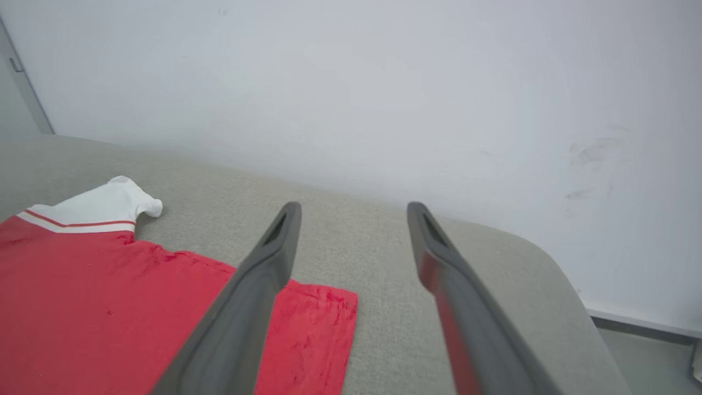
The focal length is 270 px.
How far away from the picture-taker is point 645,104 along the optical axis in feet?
1.415

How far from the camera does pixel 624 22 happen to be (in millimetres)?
385

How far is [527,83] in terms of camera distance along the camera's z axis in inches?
18.00

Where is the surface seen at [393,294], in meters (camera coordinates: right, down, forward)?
(0.049, 0.110, 0.298)

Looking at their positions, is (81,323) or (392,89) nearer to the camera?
(81,323)

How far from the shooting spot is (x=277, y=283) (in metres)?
0.082

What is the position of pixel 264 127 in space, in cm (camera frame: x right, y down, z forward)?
(-19.2, -15.4, 61.1)

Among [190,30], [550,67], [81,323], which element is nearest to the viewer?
[81,323]

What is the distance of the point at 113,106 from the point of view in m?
0.692

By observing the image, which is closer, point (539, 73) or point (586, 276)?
point (539, 73)

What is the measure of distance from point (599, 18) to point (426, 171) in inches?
14.24

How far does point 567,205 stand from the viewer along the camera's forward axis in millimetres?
549

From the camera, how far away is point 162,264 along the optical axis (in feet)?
0.945

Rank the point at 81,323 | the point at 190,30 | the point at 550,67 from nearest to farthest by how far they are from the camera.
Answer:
the point at 81,323, the point at 550,67, the point at 190,30

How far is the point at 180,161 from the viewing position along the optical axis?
51.3 centimetres

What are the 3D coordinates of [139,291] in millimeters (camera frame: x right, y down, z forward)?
(-207, 95, 260)

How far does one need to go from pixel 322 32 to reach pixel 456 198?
1.409 feet

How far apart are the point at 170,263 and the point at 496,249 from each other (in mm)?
426

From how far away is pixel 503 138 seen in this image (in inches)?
20.16

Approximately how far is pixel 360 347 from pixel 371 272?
0.293ft

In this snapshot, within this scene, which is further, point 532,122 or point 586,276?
point 586,276

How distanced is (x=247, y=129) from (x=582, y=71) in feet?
2.147

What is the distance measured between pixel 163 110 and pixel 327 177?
0.439 metres
